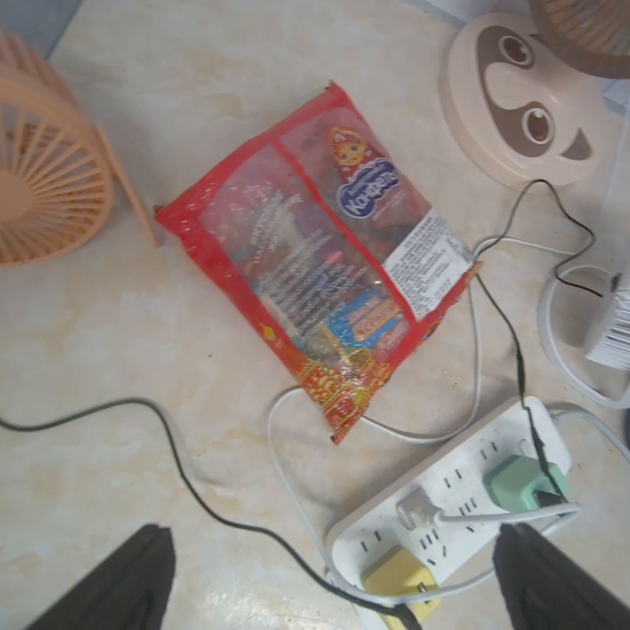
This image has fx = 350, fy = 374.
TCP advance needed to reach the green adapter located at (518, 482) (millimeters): 125
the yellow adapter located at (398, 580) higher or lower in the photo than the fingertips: lower
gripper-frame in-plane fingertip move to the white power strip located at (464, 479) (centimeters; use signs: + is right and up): (12.1, -15.3)
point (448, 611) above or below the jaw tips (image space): below
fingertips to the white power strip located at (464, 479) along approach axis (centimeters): 14.6
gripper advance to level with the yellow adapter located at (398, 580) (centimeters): 7.6
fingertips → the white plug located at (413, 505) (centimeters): 20.5
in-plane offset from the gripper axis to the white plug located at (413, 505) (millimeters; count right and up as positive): (72, -150)
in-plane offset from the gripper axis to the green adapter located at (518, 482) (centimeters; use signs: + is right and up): (15.0, -13.2)
